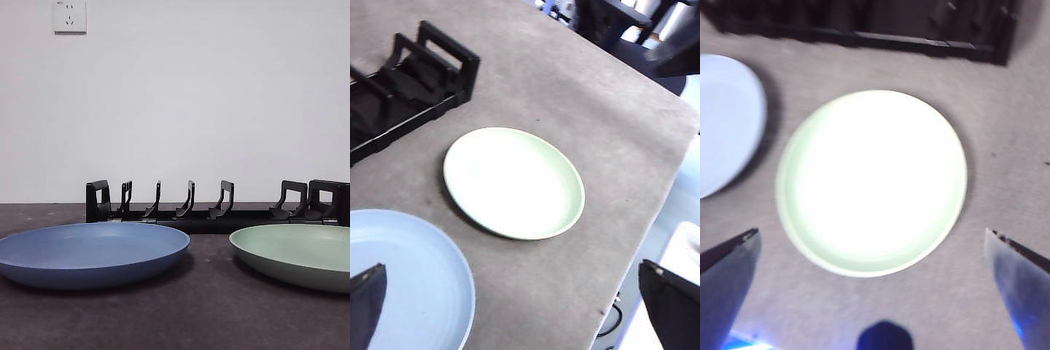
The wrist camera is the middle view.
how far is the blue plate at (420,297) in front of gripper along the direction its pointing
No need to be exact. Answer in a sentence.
The remaining forward travel before the fingers are even with the blue plate at (420,297) is 0.23 m.
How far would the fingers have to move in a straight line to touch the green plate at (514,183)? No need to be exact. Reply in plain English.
Distance from the fingertips to the green plate at (514,183): 0.42 m.
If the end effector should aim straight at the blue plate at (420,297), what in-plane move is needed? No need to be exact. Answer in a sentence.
Getting the TCP in line with the blue plate at (420,297) takes 0.10 m left and 0.16 m down.
